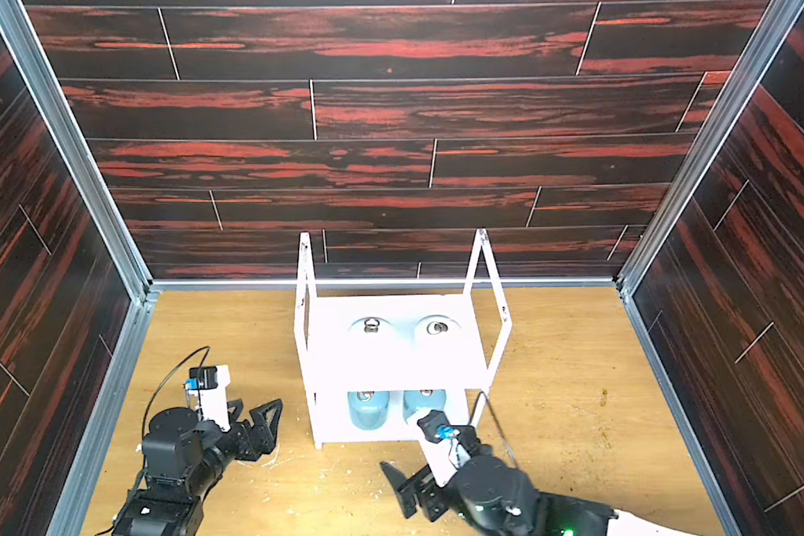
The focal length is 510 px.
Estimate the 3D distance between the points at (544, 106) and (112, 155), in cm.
82.1
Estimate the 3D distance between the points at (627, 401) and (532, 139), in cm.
55.2
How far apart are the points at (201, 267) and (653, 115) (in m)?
1.001
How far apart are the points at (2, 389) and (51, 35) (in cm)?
57.6
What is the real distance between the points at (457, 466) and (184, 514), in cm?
32.9
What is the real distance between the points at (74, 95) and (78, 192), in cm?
18.8
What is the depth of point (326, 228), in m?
1.133
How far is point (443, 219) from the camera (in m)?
1.102
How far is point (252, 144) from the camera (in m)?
0.962
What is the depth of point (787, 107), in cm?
81.1
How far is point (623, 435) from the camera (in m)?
0.981
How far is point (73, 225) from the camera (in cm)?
99.1
